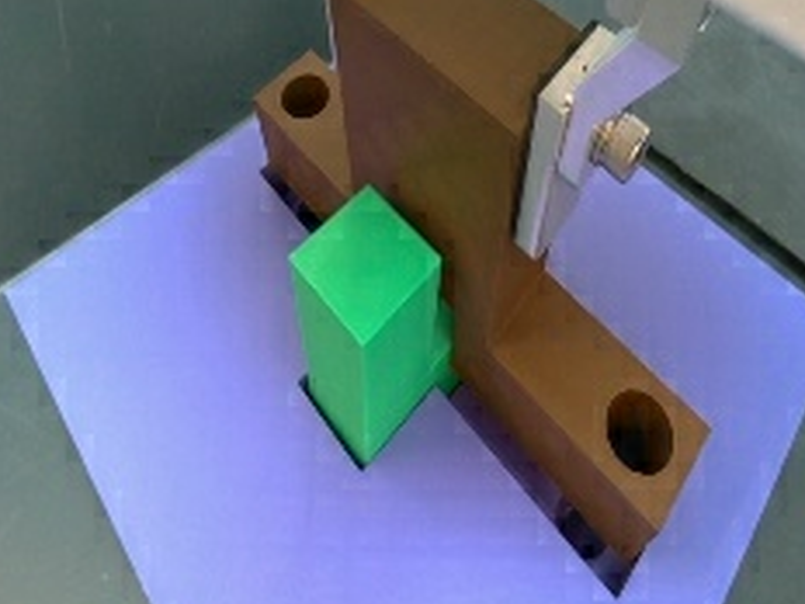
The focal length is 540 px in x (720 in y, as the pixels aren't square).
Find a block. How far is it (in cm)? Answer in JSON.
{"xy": [366, 286], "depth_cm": 14.3}
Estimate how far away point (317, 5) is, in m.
0.348
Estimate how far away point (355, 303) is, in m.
0.140
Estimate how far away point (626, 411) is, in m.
0.168
